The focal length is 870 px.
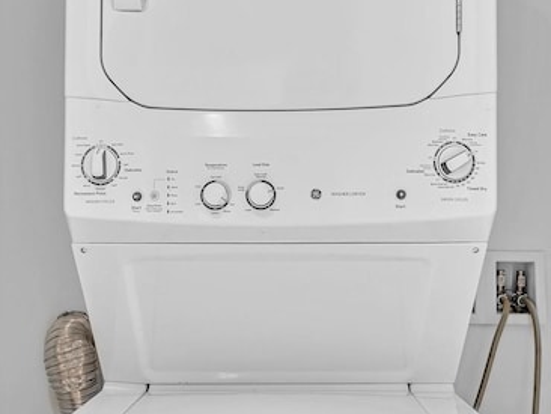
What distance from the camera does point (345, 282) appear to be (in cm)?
127

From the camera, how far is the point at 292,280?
1.27 metres

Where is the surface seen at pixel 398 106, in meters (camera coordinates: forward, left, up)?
(1.22, -0.17, 0.14)

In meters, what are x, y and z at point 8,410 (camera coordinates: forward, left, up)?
(1.58, 0.49, -0.37)

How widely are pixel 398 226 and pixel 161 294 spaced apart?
1.18ft

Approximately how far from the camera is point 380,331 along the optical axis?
1.30m

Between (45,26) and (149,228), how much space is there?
56 cm

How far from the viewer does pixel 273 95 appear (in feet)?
4.02

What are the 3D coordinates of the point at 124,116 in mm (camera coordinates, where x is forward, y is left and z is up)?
(1224, 214, 128)

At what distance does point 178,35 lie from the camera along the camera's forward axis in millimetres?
1220

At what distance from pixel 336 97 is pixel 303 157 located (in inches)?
3.8

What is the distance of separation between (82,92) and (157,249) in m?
0.25

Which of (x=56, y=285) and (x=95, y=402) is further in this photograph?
(x=56, y=285)

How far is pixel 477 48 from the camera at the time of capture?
1220 millimetres

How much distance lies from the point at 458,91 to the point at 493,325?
0.51 m

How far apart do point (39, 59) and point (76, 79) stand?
1.29 ft

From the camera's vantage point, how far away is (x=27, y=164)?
1.58 meters

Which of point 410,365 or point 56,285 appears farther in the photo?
point 56,285

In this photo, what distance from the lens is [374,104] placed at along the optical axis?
4.02ft

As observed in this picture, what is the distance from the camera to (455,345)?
131 cm

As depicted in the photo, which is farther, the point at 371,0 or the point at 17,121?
the point at 17,121
